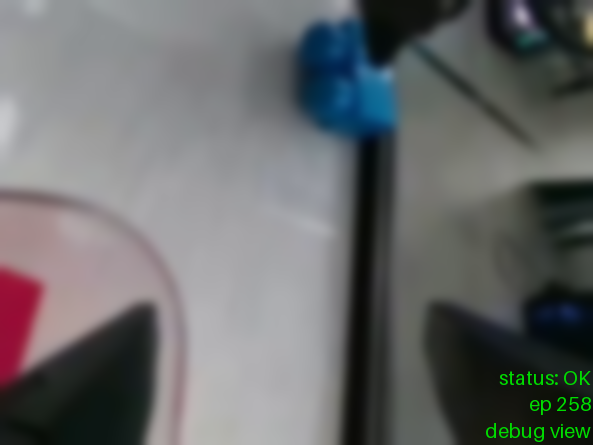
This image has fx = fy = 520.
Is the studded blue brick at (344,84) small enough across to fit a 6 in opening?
yes
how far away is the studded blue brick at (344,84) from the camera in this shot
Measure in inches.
12.3 in
